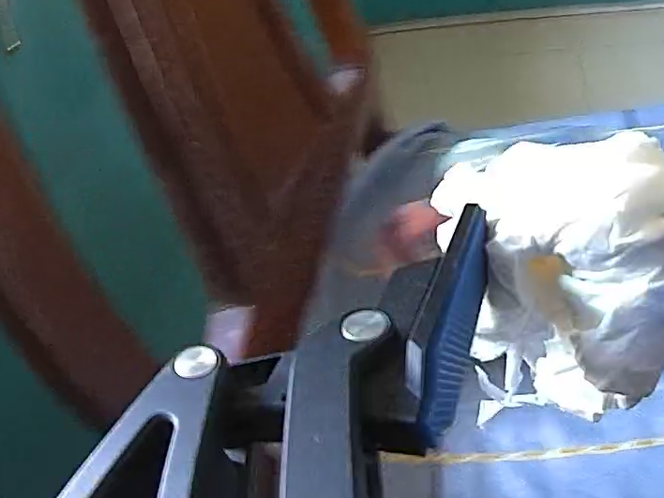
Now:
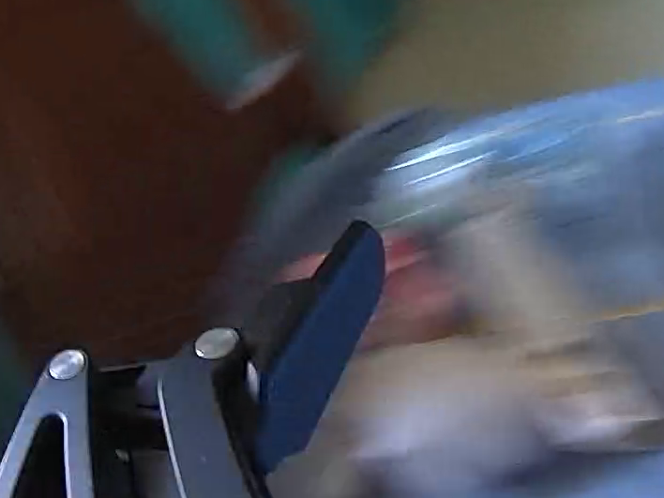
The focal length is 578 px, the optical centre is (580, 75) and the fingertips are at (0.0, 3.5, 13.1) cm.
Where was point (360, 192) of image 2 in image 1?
[401, 179]
